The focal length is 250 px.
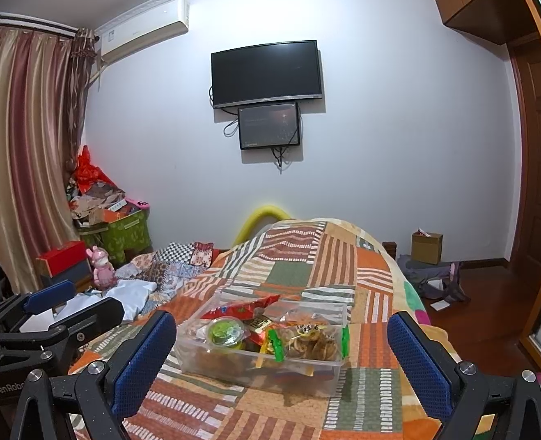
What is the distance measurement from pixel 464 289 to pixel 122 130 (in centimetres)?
296.1

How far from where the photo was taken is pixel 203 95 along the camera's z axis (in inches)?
64.60

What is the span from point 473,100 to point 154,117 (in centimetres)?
245.8

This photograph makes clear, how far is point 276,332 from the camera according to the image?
33.2cm

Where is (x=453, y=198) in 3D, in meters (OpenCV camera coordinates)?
(1.368, -0.198, 1.544)

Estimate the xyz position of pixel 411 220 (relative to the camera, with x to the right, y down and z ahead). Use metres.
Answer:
(1.023, -0.019, 1.643)

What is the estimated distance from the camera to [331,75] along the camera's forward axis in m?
1.484

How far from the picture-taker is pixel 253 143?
160.8 centimetres

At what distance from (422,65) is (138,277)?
7.399ft

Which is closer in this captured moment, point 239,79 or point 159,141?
point 239,79

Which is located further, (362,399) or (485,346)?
(485,346)

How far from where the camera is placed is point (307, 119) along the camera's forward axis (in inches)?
62.44

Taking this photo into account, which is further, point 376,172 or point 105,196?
point 105,196

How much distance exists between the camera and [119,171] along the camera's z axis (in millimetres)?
1871

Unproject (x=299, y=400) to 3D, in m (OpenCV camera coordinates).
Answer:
(0.038, 0.245, 0.281)

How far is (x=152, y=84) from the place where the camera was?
1.659 metres

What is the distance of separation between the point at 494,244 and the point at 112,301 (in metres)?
2.485

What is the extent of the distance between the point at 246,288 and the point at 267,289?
54 millimetres

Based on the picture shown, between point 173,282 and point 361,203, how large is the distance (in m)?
1.293

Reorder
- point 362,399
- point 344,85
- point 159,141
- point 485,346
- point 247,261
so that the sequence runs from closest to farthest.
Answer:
point 362,399 < point 247,261 < point 485,346 < point 344,85 < point 159,141

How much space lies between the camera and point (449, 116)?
1.398 metres

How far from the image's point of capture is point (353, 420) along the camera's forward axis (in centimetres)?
22.7

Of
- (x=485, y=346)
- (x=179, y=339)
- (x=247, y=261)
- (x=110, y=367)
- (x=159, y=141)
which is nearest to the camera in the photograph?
(x=110, y=367)
